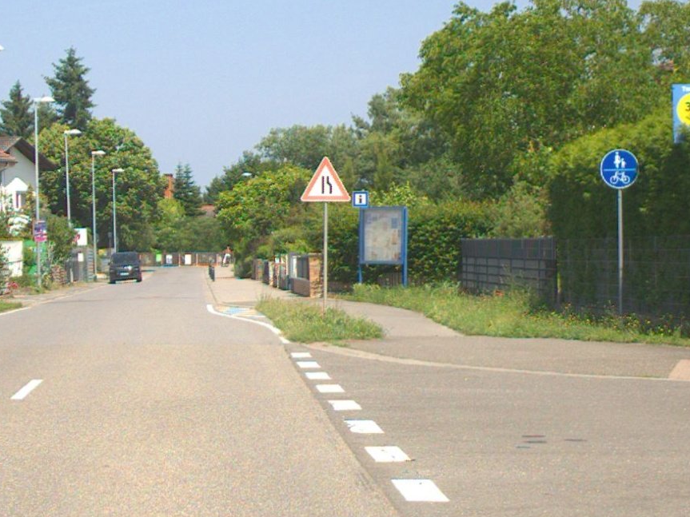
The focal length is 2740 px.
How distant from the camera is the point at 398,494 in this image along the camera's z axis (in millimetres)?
16771

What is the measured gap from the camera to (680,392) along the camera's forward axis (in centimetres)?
2832

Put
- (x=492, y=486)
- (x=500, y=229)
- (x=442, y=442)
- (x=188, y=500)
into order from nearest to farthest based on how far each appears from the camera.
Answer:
1. (x=188, y=500)
2. (x=492, y=486)
3. (x=442, y=442)
4. (x=500, y=229)

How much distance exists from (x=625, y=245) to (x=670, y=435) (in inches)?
1051

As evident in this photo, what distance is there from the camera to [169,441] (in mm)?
20772

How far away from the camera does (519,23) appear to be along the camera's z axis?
79.7 meters

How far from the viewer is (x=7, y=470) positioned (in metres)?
18.2

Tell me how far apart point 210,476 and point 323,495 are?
52.9 inches

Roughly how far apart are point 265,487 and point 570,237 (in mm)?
38918

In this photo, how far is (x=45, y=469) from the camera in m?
18.2

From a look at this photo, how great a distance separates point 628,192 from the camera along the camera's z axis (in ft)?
154

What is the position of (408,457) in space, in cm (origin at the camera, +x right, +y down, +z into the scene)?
(45, 141, 1949)

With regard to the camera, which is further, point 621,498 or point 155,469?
point 155,469

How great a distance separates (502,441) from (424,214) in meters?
51.2

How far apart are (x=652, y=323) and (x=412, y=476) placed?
23157 mm

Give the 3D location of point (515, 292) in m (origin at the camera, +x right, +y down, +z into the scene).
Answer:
(3.84, 0.75, 62.25)

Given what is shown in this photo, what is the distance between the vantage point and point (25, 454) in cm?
1969

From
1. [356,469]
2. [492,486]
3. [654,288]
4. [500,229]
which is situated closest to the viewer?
[492,486]

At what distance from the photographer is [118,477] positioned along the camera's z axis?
17.6 metres

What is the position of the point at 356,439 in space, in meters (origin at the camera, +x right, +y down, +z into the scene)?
(0.08, 1.38, 21.11)

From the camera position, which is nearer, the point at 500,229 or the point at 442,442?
the point at 442,442

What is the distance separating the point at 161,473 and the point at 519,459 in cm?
271

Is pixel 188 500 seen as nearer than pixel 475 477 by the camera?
Yes
